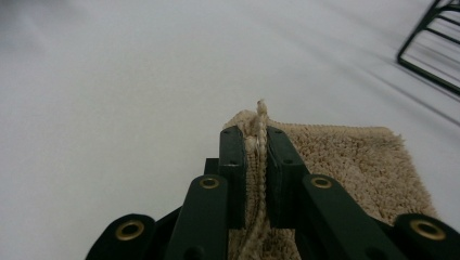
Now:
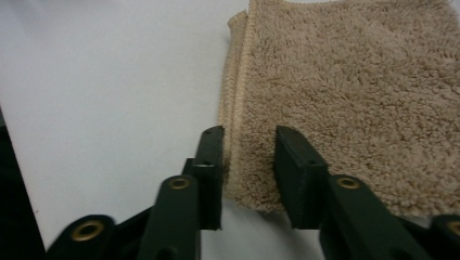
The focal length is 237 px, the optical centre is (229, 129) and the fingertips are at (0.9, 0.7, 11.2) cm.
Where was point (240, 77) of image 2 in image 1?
[114, 129]
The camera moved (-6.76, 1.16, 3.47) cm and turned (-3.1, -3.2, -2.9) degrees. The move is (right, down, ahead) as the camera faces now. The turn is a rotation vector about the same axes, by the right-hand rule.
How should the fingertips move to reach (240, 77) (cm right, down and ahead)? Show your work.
Same point in image 1: (114, 129)
Lens distortion: small
Corrected for the turn = (114, 129) rotated by (3.1, 3.2, 2.9) degrees = (130, 111)
Shift in x = 130 - 240 = -110 px
Pixels from centre = 130 - 229 = -99 px
Depth = (focal length * move right - pixels from centre * move ahead) / shift = (237 * (-6.76) - (-99) * 3.47) / (-110) = (-1602.12 - (-343.53)) / (-110) = -1258.59 / (-110) = 11.4 cm
Right of the camera = (x - centre x) * depth / focal length = (240 - 229) * 11.4 / 237 = 0.5 cm
Down from the camera = (y - centre y) * depth / focal length = (77 - 129) * 11.4 / 237 = -2.5 cm
From the fingertips = (right, down, depth) - fingertips = (0.5, -2.5, 11.4) - (0.9, 0.7, 11.2) = (-0.4, -3.2, 0.2) cm
Is that point where the fingertips would close? no
